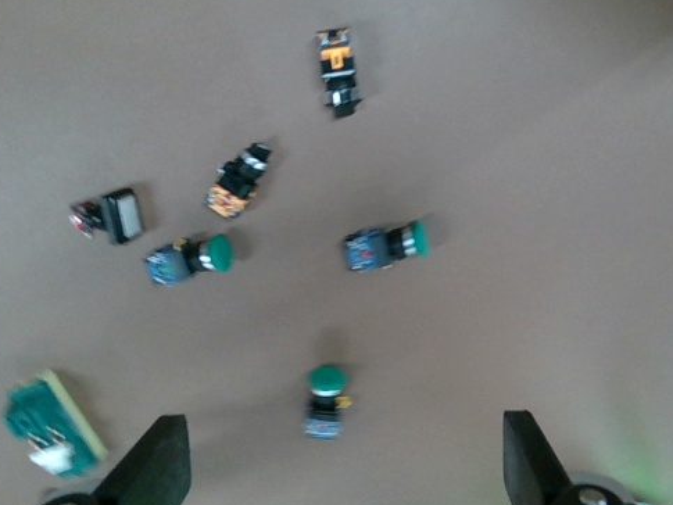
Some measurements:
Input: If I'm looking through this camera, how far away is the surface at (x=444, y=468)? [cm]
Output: roughly 65.1 cm
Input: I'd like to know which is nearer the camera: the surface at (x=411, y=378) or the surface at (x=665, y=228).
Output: the surface at (x=665, y=228)
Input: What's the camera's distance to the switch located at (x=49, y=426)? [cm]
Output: roughly 61.5 cm
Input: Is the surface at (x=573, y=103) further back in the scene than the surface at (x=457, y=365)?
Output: nope
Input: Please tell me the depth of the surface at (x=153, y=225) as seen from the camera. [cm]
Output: roughly 56.6 cm
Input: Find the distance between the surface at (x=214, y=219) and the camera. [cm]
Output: roughly 55.9 cm
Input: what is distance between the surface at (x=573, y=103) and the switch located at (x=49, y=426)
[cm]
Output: roughly 64.3 cm
